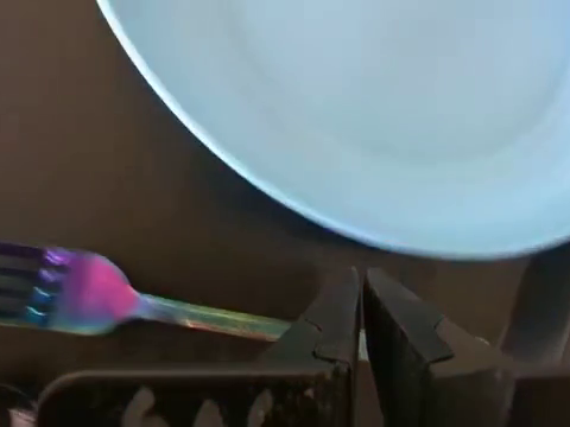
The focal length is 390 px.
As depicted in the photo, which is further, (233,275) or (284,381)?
(233,275)

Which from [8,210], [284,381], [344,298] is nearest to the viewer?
[284,381]

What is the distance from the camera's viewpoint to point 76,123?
0.502 feet

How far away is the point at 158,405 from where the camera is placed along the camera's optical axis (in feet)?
0.121

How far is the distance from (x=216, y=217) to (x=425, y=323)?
10.5cm

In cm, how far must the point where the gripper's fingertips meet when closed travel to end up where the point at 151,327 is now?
8.3

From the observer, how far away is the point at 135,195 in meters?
0.155

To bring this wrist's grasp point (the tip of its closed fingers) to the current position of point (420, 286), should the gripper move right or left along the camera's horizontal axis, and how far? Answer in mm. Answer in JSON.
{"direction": "right", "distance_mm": 33}

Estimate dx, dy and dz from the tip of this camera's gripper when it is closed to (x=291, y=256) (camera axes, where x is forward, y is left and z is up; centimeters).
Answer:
(4.9, 1.9, 0.2)

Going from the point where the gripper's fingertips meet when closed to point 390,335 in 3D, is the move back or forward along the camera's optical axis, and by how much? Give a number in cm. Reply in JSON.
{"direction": "back", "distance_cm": 3.5}

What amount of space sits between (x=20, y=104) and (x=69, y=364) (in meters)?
0.095

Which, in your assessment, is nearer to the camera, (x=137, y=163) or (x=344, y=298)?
(x=344, y=298)

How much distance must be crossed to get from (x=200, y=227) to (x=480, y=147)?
0.120 m

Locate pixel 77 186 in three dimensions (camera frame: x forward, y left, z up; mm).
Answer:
(152, 77, 10)

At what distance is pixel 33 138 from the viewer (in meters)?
0.151

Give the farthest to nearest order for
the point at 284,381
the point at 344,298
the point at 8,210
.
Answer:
the point at 8,210 → the point at 344,298 → the point at 284,381

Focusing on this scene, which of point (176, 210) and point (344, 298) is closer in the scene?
point (344, 298)

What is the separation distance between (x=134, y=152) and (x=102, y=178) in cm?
1.5

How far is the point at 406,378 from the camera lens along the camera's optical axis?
0.064m

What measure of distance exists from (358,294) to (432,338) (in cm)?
2.4

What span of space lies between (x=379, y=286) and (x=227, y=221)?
8.4cm

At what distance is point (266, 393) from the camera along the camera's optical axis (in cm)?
3.5

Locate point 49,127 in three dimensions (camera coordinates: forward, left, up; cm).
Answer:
(15.2, 8.7, 3.2)

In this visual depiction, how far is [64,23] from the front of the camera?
142 millimetres

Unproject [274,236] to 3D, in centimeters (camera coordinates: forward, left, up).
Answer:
(15.8, 0.4, -0.9)

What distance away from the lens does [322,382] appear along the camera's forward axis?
0.034m

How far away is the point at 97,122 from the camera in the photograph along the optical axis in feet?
0.505
